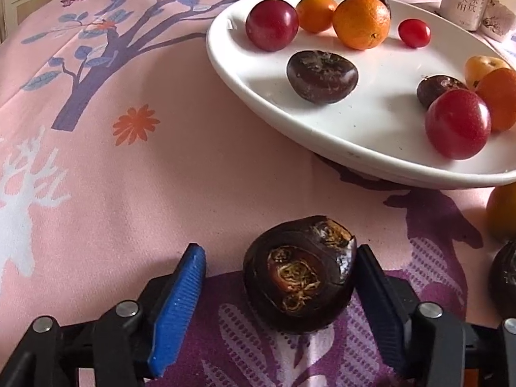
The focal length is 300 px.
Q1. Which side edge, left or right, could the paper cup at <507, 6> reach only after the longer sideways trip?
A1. Left

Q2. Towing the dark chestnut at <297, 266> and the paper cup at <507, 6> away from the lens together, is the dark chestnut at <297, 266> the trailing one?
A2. Yes

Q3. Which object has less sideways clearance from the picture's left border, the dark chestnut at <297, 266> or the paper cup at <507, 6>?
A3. The dark chestnut

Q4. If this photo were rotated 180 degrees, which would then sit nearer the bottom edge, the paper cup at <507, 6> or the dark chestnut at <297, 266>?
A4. The paper cup

